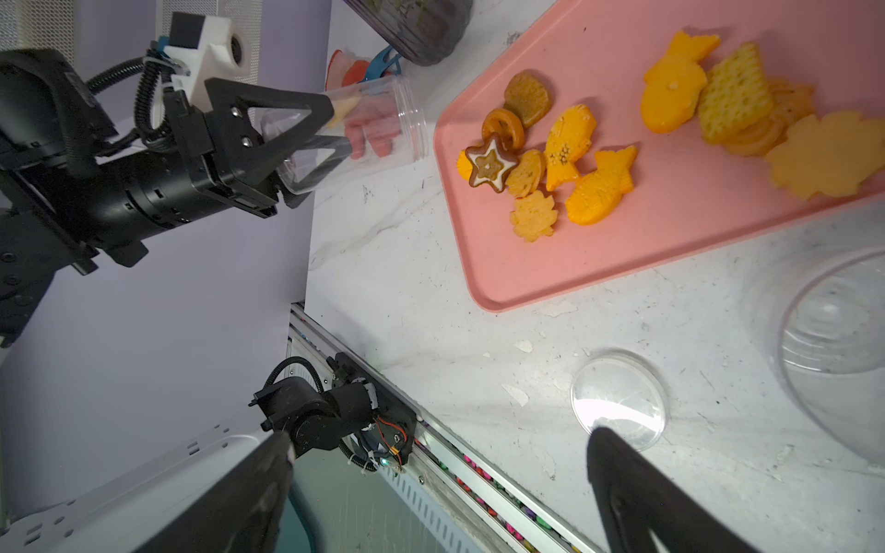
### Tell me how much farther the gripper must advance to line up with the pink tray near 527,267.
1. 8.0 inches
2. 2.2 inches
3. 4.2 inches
1

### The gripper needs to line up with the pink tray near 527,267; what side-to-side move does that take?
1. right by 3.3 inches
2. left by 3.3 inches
1

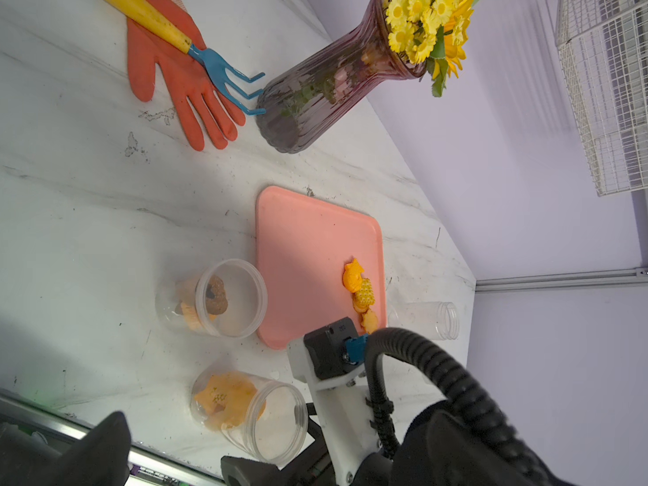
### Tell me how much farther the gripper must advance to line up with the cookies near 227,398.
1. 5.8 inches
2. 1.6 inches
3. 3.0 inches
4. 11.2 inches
1

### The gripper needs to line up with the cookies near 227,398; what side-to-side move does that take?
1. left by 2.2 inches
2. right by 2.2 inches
1

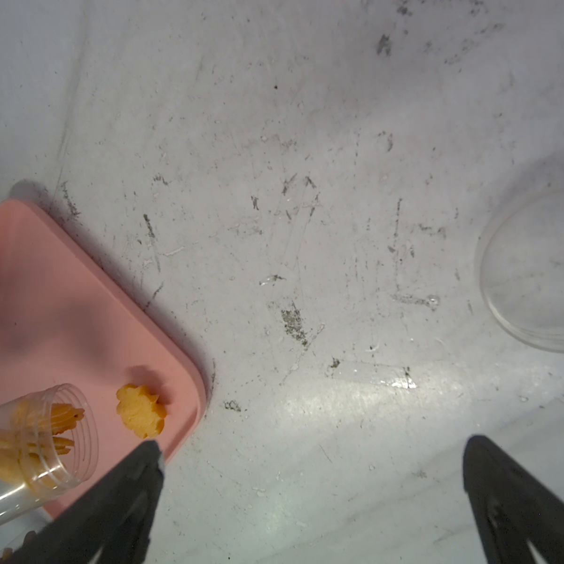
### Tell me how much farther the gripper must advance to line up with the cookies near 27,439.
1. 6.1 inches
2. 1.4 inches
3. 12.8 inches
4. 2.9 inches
4

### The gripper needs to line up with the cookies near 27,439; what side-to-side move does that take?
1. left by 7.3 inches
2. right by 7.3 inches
1

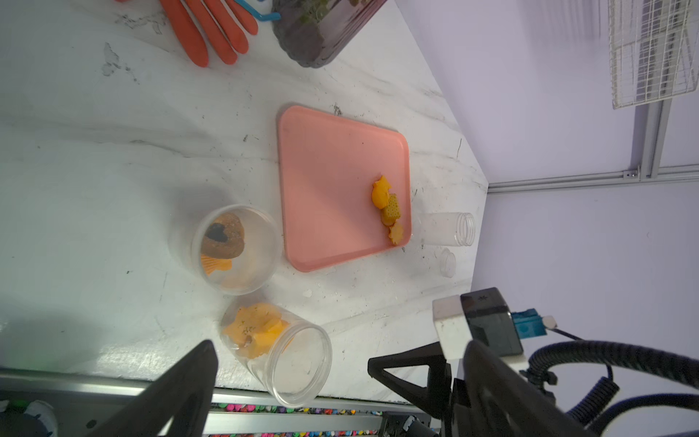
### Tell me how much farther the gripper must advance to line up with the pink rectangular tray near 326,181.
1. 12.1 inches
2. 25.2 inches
1

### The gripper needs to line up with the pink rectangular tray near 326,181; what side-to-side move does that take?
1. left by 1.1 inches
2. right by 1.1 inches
1

